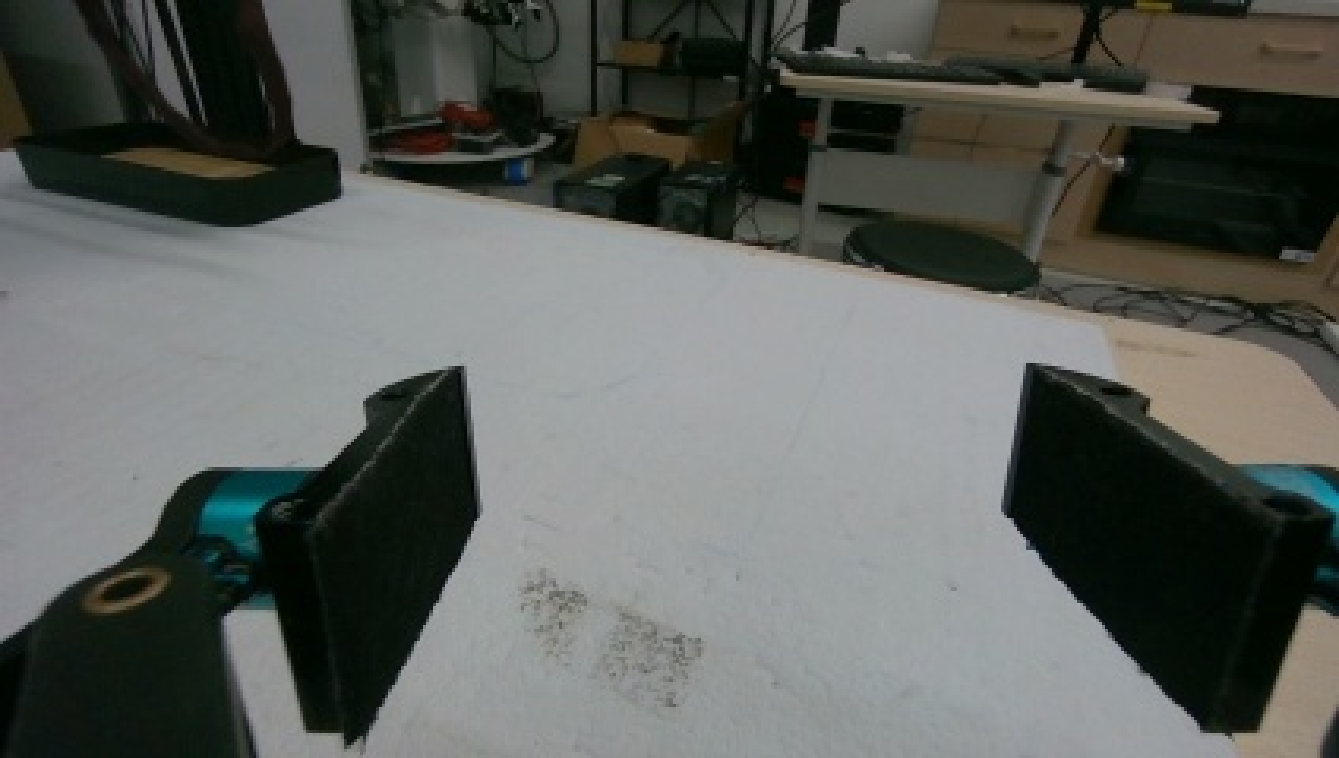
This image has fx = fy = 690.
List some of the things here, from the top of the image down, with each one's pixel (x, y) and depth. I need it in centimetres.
cardboard box: [623, 52]; 292.0 cm
wooden cabinet: [1290, 55]; 184.6 cm
black box: [696, 55]; 280.2 cm
black keyboard: [806, 64]; 139.4 cm
black keyboard: [1008, 67]; 147.9 cm
cardboard box: [677, 140]; 249.7 cm
black tray: [77, 165]; 43.8 cm
wooden desk: [851, 181]; 165.2 cm
black box: [620, 187]; 164.3 cm
black box: [699, 197]; 174.3 cm
black round stool: [907, 247]; 114.4 cm
wooden desk: [1242, 402]; 33.9 cm
wooden desk: [737, 500]; 22.4 cm

